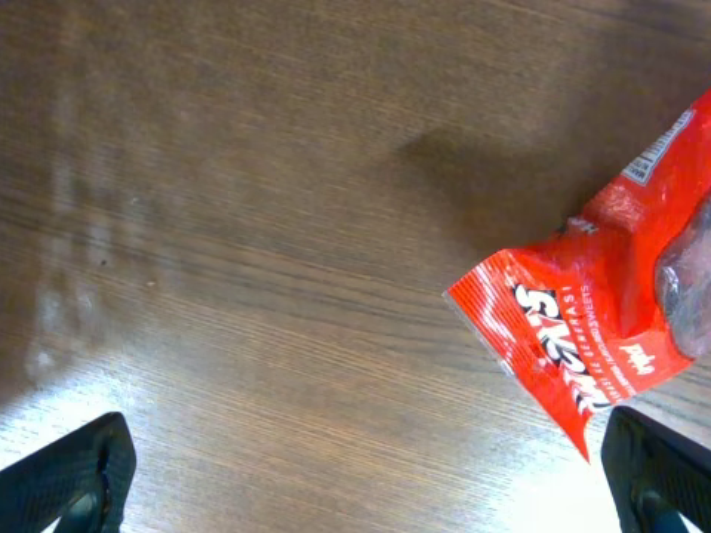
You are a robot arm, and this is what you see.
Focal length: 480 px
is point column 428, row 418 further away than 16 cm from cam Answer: Yes.
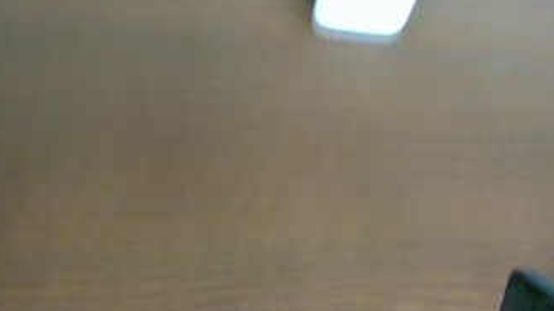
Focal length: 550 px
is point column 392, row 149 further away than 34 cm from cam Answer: Yes.
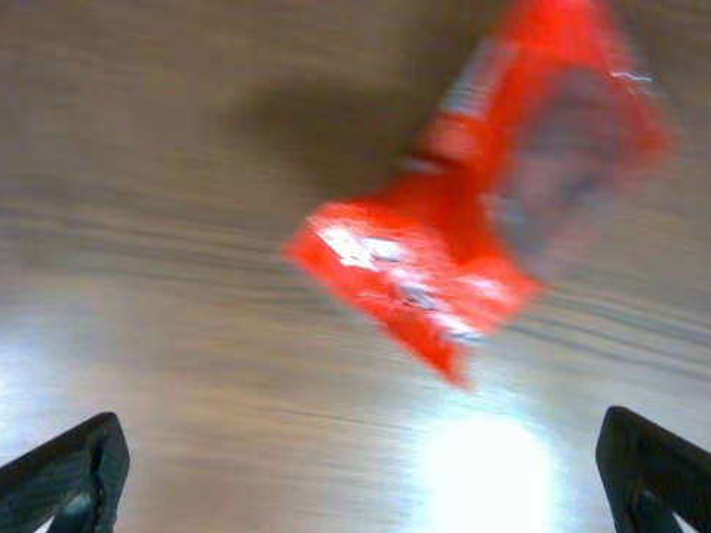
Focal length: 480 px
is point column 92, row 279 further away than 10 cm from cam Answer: Yes.
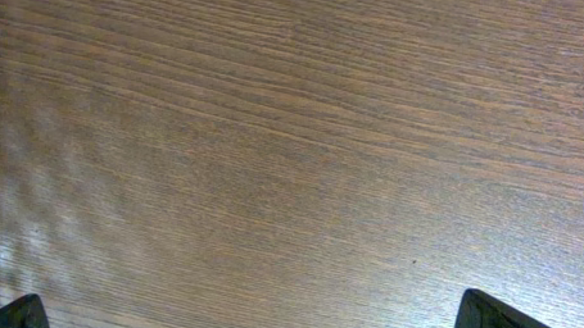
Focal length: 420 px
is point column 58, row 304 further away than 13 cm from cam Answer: Yes.
